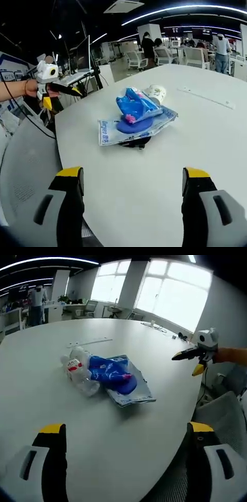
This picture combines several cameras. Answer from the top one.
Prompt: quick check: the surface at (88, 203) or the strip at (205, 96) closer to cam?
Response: The surface at (88, 203).

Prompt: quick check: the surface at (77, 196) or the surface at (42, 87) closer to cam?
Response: The surface at (77, 196).

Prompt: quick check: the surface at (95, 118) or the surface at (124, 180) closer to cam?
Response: The surface at (124, 180).

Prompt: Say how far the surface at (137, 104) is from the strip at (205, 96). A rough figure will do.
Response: Approx. 32 centimetres.

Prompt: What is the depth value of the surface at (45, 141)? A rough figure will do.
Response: Approx. 33 centimetres.

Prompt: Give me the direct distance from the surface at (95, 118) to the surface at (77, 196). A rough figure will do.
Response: Approx. 38 centimetres.

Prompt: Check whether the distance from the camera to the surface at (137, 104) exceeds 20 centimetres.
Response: Yes.

